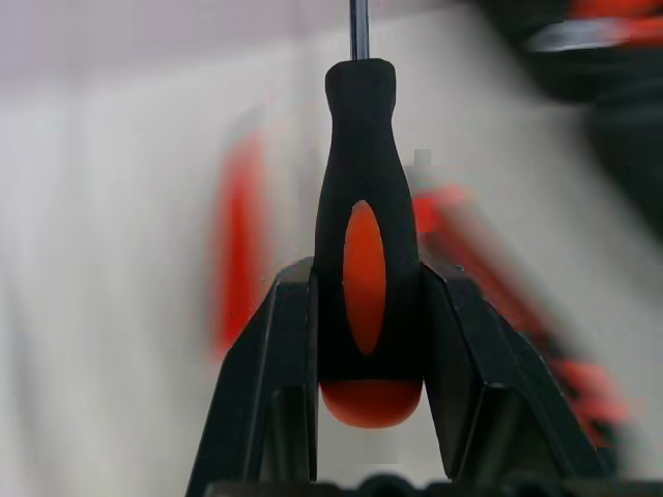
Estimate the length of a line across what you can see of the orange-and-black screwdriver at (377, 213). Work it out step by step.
True size ≈ 1.9 cm
Edges: (319, 214), (413, 213)
Size in the image = sqrt((413 - 319)^2 + (214 - 213)^2) = 94 px
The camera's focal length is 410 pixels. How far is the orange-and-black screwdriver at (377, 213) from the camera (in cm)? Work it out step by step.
Depth = focal length * true size / size in the image = 410 * 1.9 / 94 = 8.3 cm
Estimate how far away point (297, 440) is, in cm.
6.1
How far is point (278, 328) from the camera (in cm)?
6.5
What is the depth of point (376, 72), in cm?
9.2
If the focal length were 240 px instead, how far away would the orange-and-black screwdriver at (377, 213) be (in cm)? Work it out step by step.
Depth = focal length * true size / size in the image = 240 * 1.9 / 94 = 4.9 cm
